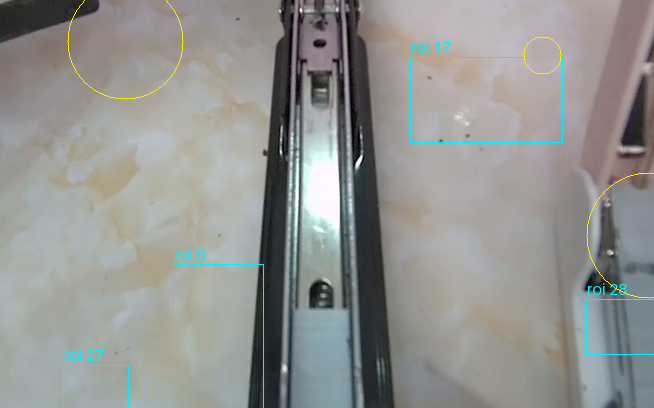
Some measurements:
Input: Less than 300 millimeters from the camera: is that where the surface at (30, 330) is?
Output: Yes
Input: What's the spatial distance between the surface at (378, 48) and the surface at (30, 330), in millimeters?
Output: Roughly 145 millimeters
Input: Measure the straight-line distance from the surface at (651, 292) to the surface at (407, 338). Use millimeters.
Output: Roughly 57 millimeters
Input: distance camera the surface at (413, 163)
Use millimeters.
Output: Roughly 146 millimeters
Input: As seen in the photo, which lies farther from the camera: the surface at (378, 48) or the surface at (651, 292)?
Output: The surface at (378, 48)
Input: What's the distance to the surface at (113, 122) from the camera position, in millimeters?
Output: Roughly 172 millimeters
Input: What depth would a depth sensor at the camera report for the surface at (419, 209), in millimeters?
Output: Roughly 140 millimeters
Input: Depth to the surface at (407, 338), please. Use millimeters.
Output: Roughly 128 millimeters
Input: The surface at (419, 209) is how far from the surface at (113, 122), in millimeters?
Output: Roughly 118 millimeters
